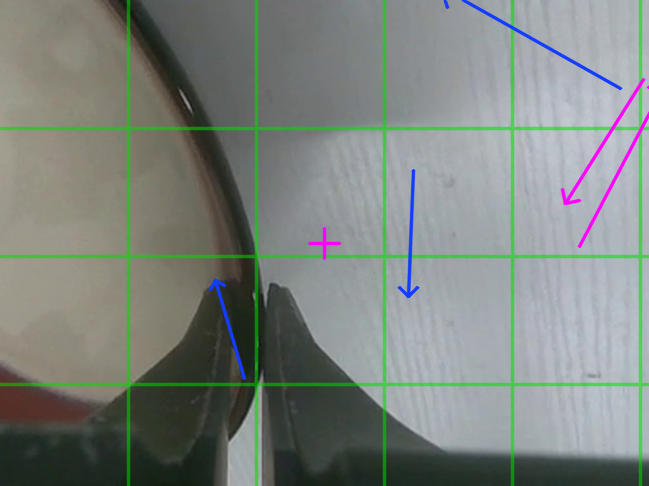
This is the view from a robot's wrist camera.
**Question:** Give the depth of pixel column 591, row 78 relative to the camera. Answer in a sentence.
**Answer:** Pixel column 591, row 78 appears at a camera distance of 167 mm.

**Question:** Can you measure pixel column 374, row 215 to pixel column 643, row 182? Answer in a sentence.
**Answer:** The distance from pixel column 374, row 215 to pixel column 643, row 182 is 73 mm.

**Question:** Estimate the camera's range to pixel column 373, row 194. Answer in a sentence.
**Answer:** Measured from the camera, pixel column 373, row 194 is 190 mm away.

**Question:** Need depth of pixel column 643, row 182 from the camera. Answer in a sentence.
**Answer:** The photo places pixel column 643, row 182 at a depth of 179 mm.

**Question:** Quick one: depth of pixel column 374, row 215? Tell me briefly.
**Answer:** The depth of pixel column 374, row 215 is 194 mm.

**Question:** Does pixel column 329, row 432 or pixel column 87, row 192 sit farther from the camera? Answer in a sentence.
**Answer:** When pixel column 329, row 432 and pixel column 87, row 192 are compared by camera distance, the farther is pixel column 87, row 192.

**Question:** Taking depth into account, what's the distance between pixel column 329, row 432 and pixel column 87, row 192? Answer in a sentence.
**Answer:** Pixel column 329, row 432 and pixel column 87, row 192 sit about 119 mm from each other.

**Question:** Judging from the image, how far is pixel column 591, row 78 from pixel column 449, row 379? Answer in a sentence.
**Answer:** The distance separating pixel column 591, row 78 and pixel column 449, row 379 is roughly 107 mm.

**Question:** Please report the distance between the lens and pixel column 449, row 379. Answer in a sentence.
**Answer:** In this image, the depth of pixel column 449, row 379 is roughly 222 mm.

